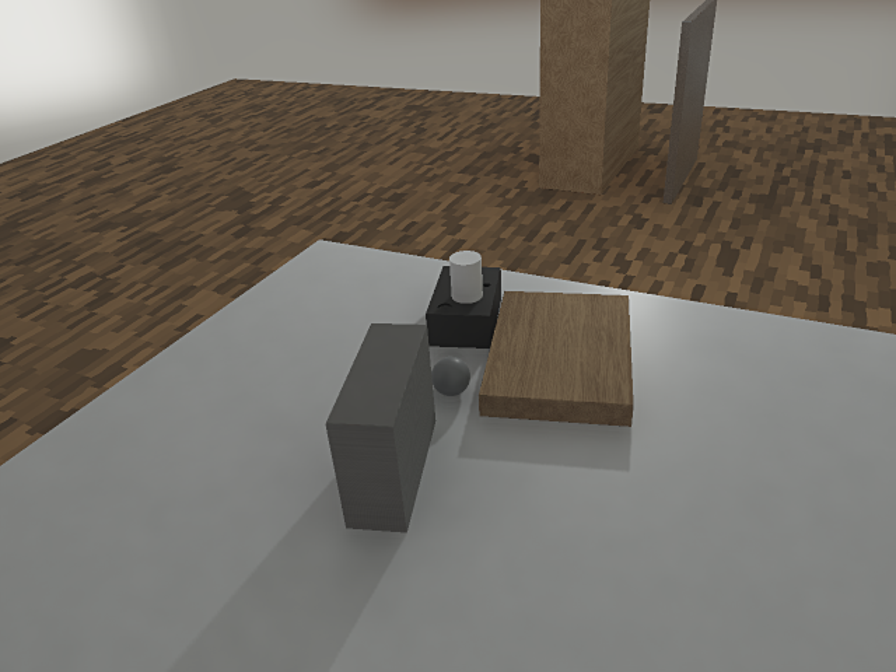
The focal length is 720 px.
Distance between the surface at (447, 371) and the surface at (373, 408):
0.208 m
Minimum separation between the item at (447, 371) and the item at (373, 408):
0.034 m
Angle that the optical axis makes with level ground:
32°
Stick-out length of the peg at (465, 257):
0.057 m
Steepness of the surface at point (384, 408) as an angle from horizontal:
0°
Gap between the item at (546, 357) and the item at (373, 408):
0.050 m
